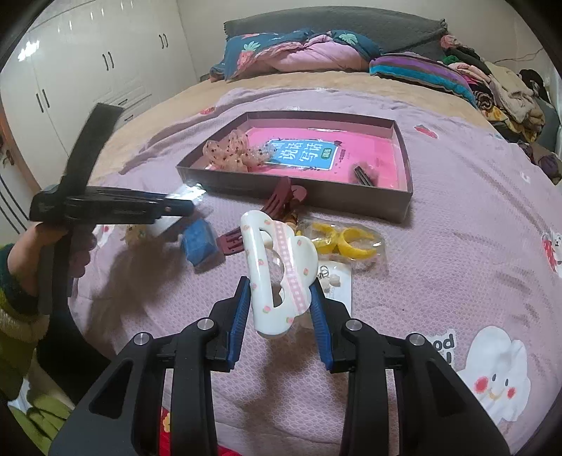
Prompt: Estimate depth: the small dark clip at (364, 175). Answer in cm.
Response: 21.9

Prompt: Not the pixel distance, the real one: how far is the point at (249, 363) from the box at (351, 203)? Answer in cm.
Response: 17.8

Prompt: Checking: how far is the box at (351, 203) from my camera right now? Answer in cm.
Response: 21.4

